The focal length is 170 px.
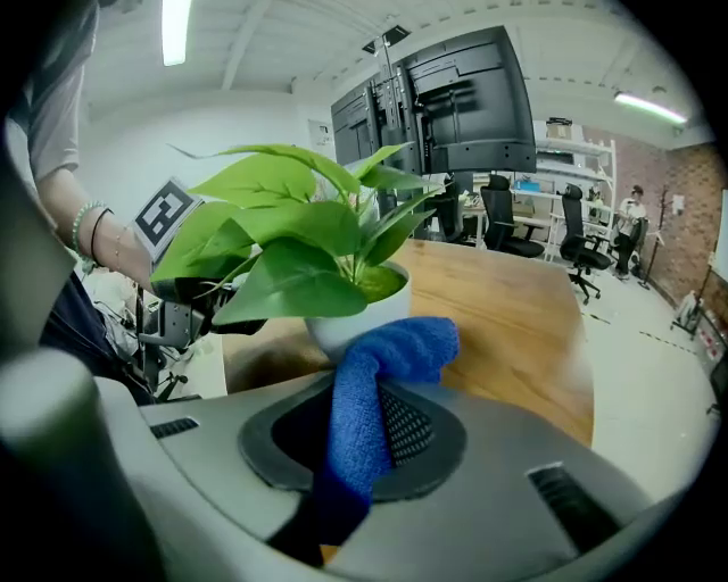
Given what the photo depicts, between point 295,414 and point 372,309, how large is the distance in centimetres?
7.6

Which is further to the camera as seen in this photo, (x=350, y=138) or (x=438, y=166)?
(x=350, y=138)

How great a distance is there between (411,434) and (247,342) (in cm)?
22.7

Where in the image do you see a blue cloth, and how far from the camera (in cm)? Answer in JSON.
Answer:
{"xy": [387, 356], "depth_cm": 10.2}

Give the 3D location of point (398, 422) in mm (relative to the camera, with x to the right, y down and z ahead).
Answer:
(19, 65, 72)

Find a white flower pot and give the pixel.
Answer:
[366,310]

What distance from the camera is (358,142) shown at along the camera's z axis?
34.21 inches

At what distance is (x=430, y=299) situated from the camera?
0.809ft

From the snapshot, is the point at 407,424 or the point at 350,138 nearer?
the point at 407,424

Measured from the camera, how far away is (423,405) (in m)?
0.06

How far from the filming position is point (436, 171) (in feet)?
2.08

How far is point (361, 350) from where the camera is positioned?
10.2 cm

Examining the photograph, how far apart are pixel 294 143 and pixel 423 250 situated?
240.6 centimetres

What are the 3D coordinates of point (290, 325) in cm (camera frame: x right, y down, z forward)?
(-10.0, 5.0, 23.2)

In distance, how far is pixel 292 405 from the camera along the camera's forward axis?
0.207 ft

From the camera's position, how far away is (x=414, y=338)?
4.26 inches

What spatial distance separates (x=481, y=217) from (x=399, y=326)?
228.1 cm

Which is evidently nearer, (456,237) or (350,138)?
(350,138)

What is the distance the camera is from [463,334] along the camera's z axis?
0.17 m
